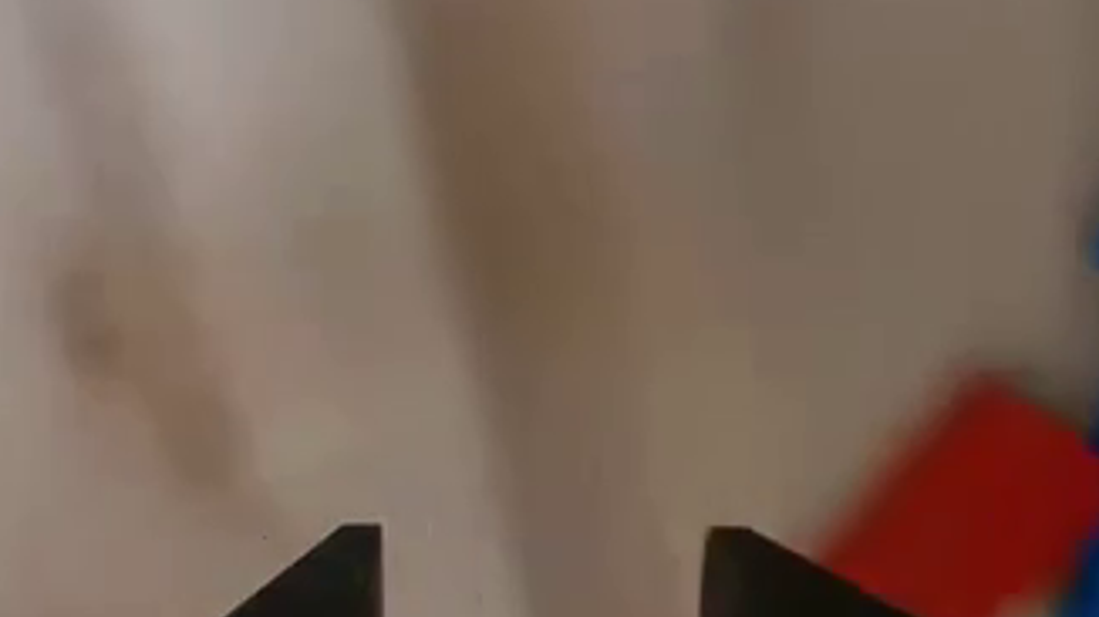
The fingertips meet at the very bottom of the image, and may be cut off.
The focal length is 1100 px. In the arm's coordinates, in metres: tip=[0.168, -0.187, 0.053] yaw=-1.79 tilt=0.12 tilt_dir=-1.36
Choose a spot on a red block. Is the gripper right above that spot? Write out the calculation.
Red block: pixel (986, 510)
Going straight down, the gripper lands at: (458, 405)
Error right in the picture ~ 0.080 m
Error up in the picture ~ -0.016 m
Picture right, in the arm's axes = (cos(yaw), sin(yaw)) = (cos(-1.79), sin(-1.79)) = (-0.217, -0.976)
Picture up, in the arm's axes = (-sin(yaw), cos(yaw)) = (0.976, -0.217)
Move = error right * picture right + error up * picture up = 0.080 * (-0.217, -0.976) + (-0.016) * (0.976, -0.217) = (-0.033, -0.075) m
Goal = tip + move = (0.168, -0.187) + (-0.033, -0.075) = (0.135, -0.262) m
Distance to move = sqrt((-0.033)**2 + (-0.075)**2) = 0.082 m
Lined up (within 0.02 m)? 0.082 >= 0.02, so no
